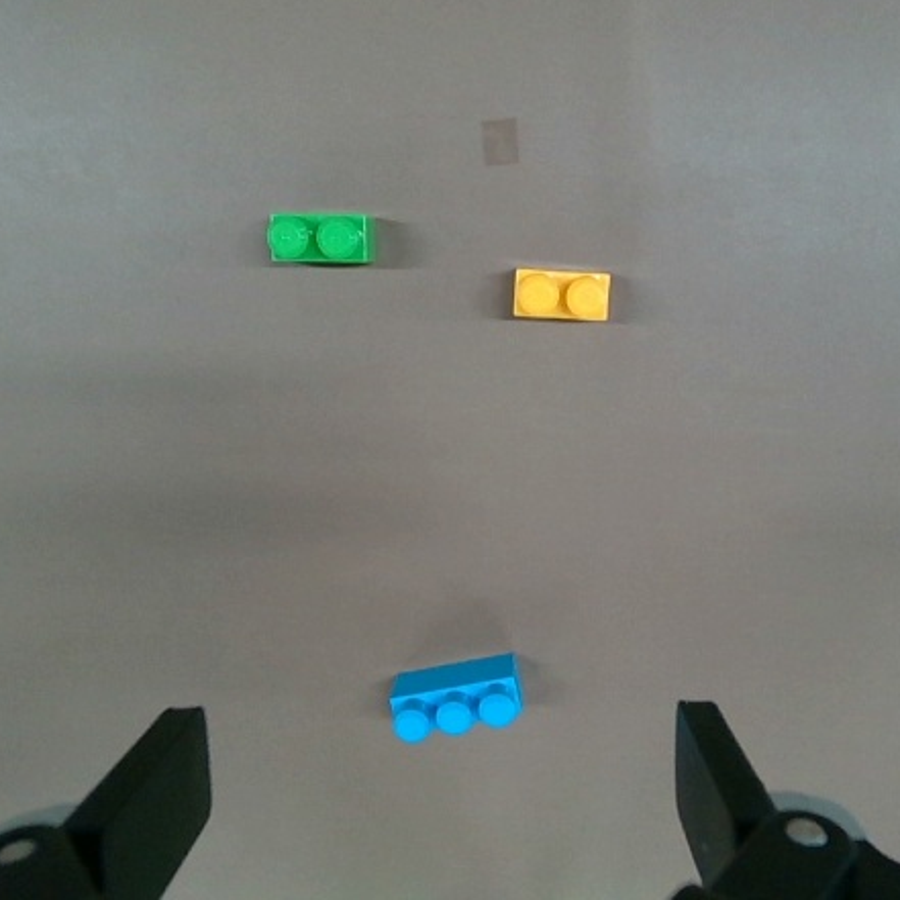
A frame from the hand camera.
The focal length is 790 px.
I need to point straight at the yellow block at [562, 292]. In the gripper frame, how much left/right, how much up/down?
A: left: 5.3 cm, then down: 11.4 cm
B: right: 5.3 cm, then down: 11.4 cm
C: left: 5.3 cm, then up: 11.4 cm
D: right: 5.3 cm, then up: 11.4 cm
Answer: D: right: 5.3 cm, then up: 11.4 cm
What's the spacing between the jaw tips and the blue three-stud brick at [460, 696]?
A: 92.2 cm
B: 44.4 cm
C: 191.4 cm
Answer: B: 44.4 cm
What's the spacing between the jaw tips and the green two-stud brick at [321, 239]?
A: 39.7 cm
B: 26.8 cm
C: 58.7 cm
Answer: A: 39.7 cm
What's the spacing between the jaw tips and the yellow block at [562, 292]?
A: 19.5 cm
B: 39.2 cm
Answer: B: 39.2 cm
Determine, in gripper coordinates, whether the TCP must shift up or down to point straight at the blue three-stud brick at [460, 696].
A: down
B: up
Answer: A: down
